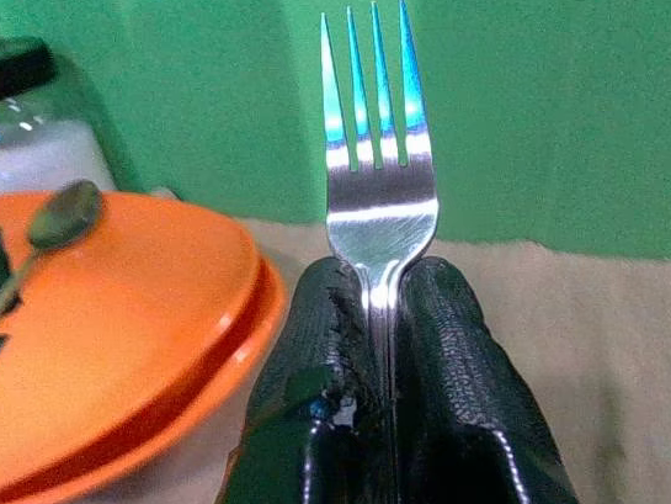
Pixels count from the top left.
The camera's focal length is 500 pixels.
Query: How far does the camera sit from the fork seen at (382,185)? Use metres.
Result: I'd say 0.112 m.
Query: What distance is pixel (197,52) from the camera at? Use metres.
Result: Looks like 0.331 m.
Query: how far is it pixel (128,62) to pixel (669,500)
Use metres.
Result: Just about 0.399 m.
